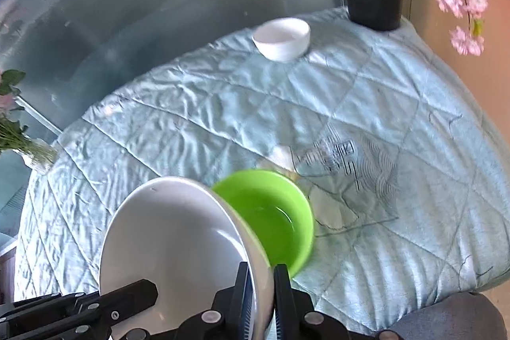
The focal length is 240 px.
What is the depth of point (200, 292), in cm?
12.2
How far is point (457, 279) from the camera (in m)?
0.174
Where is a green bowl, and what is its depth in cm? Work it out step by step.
Location: (272, 205)
Edges: (241, 170), (308, 256)
Apparent size = sqrt((308 - 241)^2 + (256 - 170)^2) = 109 px
True size: about 9.9 cm
Depth = focal length * true size / apparent size = 240 * 9.9 / 109 = 21.8 cm
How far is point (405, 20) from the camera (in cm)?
33.4
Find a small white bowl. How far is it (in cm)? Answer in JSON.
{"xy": [288, 30], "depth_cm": 34.6}
